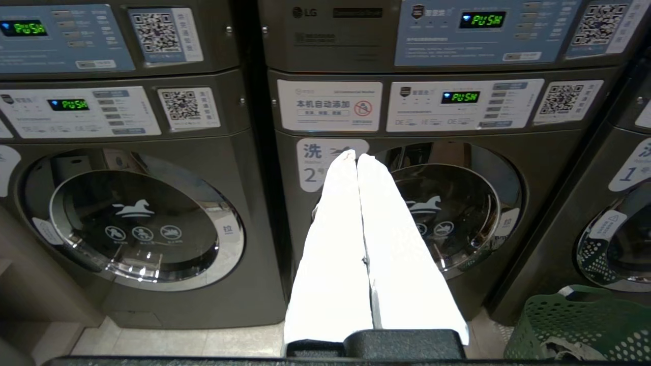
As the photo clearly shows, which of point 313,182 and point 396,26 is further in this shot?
point 313,182

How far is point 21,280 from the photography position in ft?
3.479

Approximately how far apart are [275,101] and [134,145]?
1.038 ft

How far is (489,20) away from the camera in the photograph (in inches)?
20.89

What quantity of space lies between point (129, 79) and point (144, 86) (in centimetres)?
2.6

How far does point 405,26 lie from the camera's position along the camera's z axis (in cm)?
53.6

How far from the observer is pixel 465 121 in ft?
2.167

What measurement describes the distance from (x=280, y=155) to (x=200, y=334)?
2.948 ft

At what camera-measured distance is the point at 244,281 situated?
1061 millimetres

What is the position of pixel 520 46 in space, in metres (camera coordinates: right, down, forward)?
(0.330, -0.240, 0.562)

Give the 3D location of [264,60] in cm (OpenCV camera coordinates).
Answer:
(-12.4, -25.3, 66.6)

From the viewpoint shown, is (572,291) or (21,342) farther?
(21,342)

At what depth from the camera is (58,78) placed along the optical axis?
0.592 metres

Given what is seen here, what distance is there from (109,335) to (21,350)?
263mm

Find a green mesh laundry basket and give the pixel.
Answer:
(580, 325)

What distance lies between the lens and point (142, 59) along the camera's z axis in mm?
578

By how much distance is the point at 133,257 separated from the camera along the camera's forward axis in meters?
0.962

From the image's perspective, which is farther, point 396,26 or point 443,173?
point 443,173
